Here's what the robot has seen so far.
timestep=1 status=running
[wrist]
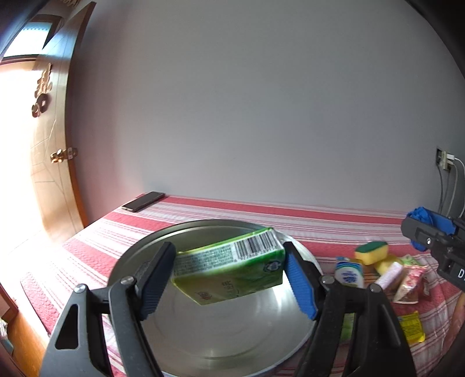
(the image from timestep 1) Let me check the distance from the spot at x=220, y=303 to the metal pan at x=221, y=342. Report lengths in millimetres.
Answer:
62mm
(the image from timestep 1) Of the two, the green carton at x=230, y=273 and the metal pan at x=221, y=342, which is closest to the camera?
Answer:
the green carton
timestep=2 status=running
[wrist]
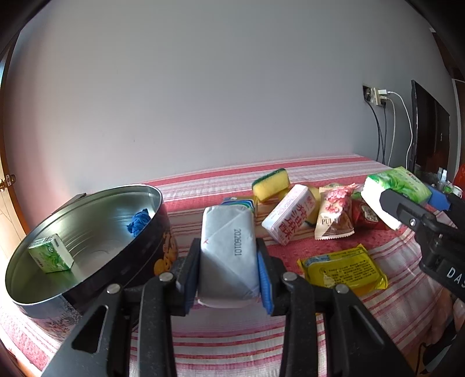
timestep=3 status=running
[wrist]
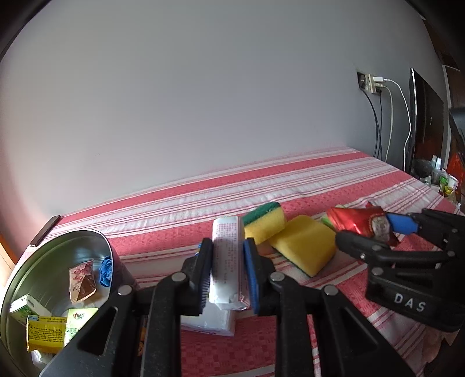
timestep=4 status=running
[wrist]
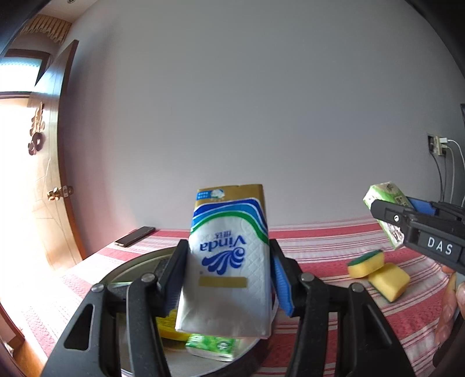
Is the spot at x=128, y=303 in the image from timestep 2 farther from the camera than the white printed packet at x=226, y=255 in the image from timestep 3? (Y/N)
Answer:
N
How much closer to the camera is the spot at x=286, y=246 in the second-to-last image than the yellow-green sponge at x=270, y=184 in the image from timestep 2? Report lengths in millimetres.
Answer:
67mm
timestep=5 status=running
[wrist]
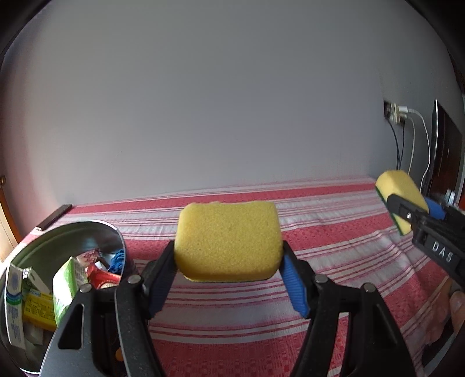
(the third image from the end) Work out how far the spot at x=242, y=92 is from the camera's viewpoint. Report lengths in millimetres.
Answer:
391mm
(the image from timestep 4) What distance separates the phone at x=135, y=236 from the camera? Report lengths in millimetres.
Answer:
539mm
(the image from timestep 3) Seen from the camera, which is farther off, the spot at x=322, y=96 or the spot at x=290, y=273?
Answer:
the spot at x=322, y=96
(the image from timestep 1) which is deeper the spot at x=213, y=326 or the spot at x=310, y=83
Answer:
the spot at x=310, y=83
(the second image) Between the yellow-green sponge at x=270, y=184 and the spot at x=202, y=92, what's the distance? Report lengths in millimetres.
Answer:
378mm
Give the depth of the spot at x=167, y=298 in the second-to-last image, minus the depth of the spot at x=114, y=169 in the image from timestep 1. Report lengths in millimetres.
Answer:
-586mm
